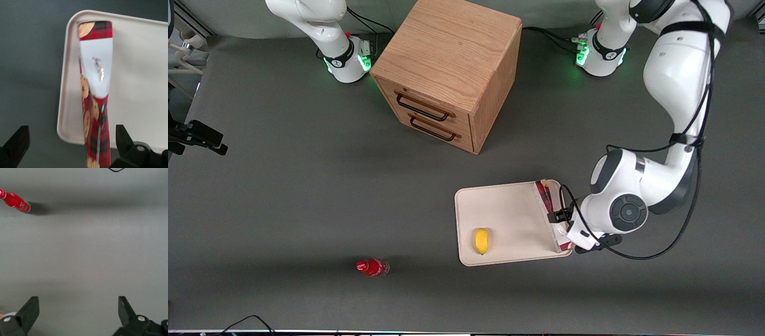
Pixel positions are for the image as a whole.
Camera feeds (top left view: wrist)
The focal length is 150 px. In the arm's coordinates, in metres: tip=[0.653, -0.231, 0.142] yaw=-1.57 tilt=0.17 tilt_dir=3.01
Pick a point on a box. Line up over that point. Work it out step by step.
Box: at (96, 87)
Going straight down, the gripper lands at: (77, 82)
Error right in the image ≈ 0.029 m
Error up in the image ≈ 0.025 m, ignoring height (the point only appears below the landing spot because of the viewpoint)
Image right, in the arm's axes = (cos(yaw), sin(yaw)) = (cos(-1.57), sin(-1.57)) = (0.001, -1.000)
Image up, in the arm's axes = (-sin(yaw), cos(yaw)) = (1.000, 0.001)
Move = error right × image right + error up × image up = 0.029 × (0.001, -1.000) + 0.025 × (1.000, 0.001) = (0.025, -0.029) m
Target = tip + move = (0.653, -0.231) + (0.025, -0.029) = (0.678, -0.260) m
Length of the move = √(0.025² + (-0.029)²) = 0.038 m
Already lined up (within 0.02 m)? 0.038 ≥ 0.02, so no
